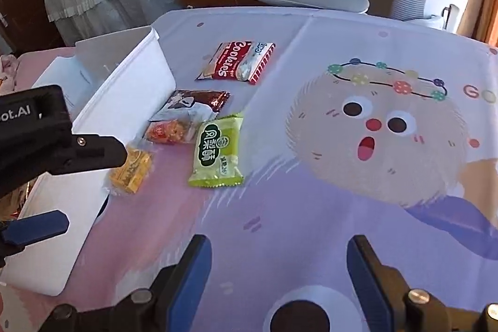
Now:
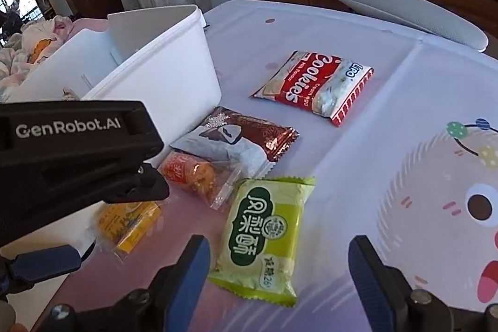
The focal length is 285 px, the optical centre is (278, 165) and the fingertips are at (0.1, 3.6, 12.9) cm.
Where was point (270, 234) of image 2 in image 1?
[221, 146]
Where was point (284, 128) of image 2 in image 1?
[221, 92]
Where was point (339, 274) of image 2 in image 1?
[267, 161]
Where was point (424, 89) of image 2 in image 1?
[312, 49]
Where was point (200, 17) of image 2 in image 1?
[155, 33]
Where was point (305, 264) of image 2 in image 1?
[245, 160]
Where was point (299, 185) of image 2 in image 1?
[233, 118]
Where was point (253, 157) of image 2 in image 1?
[204, 111]
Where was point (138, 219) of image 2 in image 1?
[138, 166]
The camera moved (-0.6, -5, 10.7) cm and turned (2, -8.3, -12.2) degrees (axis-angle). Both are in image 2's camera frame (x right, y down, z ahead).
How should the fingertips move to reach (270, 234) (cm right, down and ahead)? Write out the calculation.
In image 1: (221, 146)
Lens distortion: small
Without the rotation = (221, 146) rotated by (-2, 8.3, 12.2) degrees = (267, 149)
Shift in y = 149 - 234 = -85 px
Pixels from centre = 149 - 165 = -16 px
Depth = (focal length * move down - pixels from centre * move ahead) / shift = (285 * (-5) - (-16) * 10.7) / (-85) = (-1425 - (-171.2)) / (-85) = -1253.8 / (-85) = 14.8 cm
Right of the camera = (x - centre x) * depth / focal length = (270 - 278) * 14.8 / 285 = -0.4 cm
Down from the camera = (y - centre y) * depth / focal length = (234 - 165) * 14.8 / 285 = 3.6 cm
Offset = (right, down, depth) - fingertips = (-0.4, 3.6, 14.8) - (0.1, 3.6, 12.9) = (-0.5, 0.0, 1.9) cm
Would the fingertips close on that exact spot? no
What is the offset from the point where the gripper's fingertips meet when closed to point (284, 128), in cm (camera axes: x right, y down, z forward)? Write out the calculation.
In image 1: (221, 92)
Lens distortion: too large to triangulate
Depth: about 19.6 cm
Right of the camera = (x - centre x) * depth / focal length = (284 - 278) * 19.6 / 285 = 0.4 cm
Down from the camera = (y - centre y) * depth / focal length = (128 - 165) * 19.6 / 285 = -2.5 cm
Offset = (right, down, depth) - fingertips = (0.4, -2.5, 19.6) - (0.1, 3.6, 12.9) = (0.3, -6.1, 6.7) cm
Would the fingertips close on that exact spot? no
